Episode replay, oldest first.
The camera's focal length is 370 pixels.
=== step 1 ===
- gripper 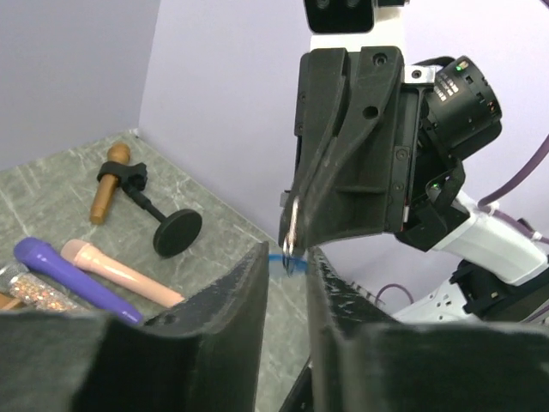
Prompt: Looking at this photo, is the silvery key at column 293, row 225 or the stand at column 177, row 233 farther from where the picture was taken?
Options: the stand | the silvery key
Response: the stand

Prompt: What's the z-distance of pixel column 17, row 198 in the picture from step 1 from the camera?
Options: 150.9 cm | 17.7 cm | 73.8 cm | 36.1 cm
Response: 73.8 cm

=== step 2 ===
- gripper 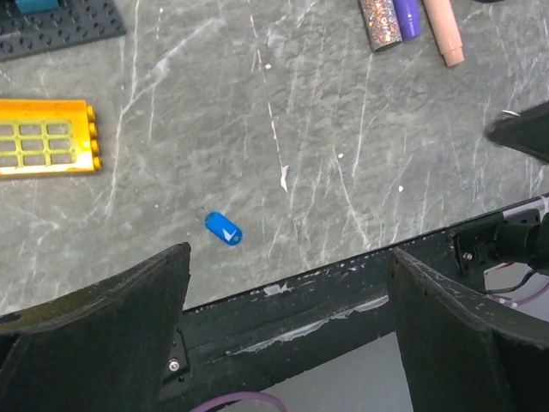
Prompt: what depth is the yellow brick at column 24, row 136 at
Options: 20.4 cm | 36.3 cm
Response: 36.3 cm

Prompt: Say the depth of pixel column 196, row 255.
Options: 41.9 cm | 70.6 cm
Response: 41.9 cm

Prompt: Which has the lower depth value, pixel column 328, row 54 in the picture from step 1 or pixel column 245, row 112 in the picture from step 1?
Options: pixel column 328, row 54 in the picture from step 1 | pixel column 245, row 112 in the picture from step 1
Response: pixel column 328, row 54 in the picture from step 1

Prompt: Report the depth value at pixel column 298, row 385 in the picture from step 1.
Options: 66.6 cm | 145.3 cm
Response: 66.6 cm

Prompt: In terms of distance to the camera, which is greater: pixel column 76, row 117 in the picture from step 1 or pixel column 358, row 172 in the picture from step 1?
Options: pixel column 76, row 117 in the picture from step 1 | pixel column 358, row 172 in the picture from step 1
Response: pixel column 76, row 117 in the picture from step 1

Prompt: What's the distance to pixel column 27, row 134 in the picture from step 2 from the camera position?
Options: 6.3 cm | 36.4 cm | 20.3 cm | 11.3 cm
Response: 36.4 cm

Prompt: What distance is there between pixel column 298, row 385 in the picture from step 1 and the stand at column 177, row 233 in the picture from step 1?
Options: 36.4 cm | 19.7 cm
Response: 36.4 cm

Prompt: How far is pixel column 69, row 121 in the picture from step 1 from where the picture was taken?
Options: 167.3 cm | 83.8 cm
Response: 83.8 cm

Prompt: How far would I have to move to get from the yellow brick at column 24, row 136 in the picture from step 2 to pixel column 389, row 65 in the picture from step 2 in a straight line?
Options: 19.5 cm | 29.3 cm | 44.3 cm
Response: 44.3 cm

